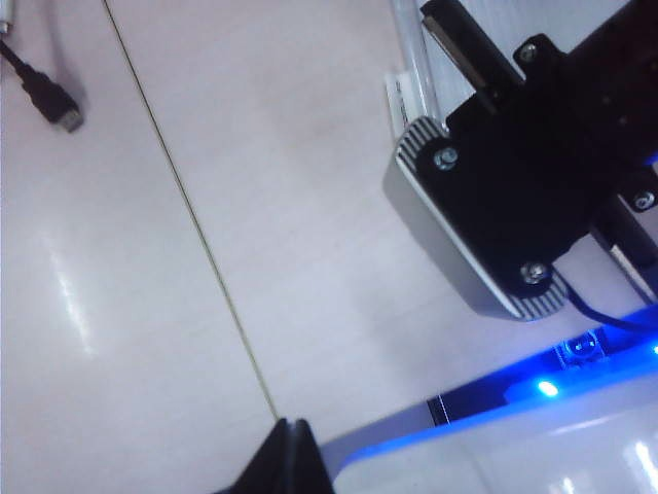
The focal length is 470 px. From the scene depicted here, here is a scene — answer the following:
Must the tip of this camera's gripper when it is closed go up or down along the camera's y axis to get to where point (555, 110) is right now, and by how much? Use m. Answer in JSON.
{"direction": "up", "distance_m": 0.084}

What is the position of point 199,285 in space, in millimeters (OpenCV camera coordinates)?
(-88, 24, 298)

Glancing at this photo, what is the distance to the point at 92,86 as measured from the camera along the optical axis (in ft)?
1.028

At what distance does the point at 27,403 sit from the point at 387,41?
13.01 inches

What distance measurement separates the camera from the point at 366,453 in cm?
28.5

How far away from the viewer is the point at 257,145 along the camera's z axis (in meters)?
0.299

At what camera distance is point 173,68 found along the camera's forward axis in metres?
0.308

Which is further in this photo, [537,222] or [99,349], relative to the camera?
[99,349]

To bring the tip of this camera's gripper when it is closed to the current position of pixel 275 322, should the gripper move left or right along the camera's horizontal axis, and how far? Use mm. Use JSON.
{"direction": "left", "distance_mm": 30}

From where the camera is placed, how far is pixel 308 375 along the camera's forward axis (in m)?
0.288

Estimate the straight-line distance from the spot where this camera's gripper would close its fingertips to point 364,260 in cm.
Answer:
19.7

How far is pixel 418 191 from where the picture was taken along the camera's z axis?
152mm

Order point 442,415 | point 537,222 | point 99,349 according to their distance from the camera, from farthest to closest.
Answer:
point 99,349 → point 442,415 → point 537,222

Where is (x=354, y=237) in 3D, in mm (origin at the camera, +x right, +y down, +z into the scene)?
(10, -7, 289)

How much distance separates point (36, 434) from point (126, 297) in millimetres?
109

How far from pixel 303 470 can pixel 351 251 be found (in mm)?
212

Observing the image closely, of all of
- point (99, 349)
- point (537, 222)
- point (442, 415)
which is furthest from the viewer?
point (99, 349)

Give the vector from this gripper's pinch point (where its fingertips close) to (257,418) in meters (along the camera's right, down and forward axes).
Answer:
(-0.040, 0.067, 0.195)

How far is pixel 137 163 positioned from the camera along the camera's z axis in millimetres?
307

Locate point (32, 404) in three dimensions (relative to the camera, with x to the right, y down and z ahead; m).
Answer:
(-0.201, 0.103, 0.307)

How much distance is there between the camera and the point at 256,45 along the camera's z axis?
0.302 metres

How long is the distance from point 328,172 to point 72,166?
172 millimetres

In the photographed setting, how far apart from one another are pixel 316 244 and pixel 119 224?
131mm

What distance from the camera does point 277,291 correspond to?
11.52 inches

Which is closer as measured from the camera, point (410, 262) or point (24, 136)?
point (410, 262)

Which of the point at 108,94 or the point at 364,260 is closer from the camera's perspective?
the point at 364,260

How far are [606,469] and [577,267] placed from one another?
0.114 meters
